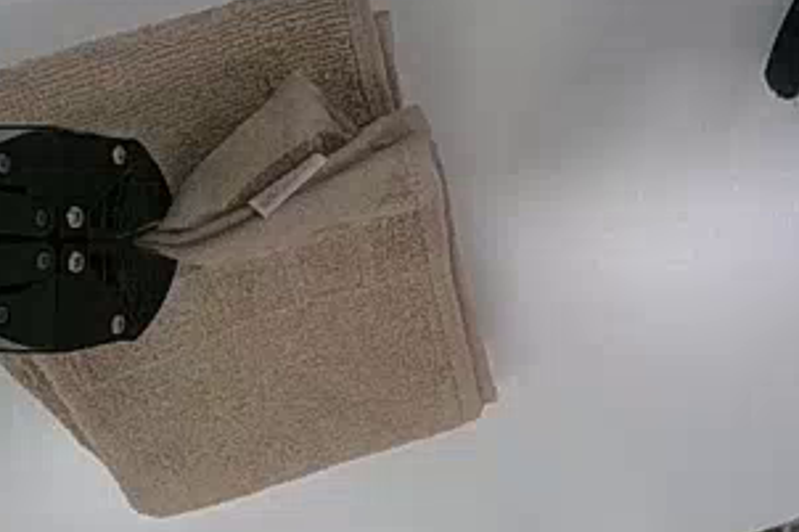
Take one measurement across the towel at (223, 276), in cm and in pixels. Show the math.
True size ≈ 20.0 cm
Edge pixels: (154, 24), (280, 481)
Apparent size = √((280 - 154)² + (481 - 24)²) = 474 px
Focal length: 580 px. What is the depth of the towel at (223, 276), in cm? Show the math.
Depth = focal length · true size / apparent size = 580 · 20.0 / 474 = 24.5 cm
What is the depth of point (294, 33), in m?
0.202
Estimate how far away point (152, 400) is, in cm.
24.0
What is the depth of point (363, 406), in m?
0.256
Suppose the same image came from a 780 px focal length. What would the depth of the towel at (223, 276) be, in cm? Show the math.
Depth = focal length · true size / apparent size = 780 · 20.0 / 474 = 32.9 cm
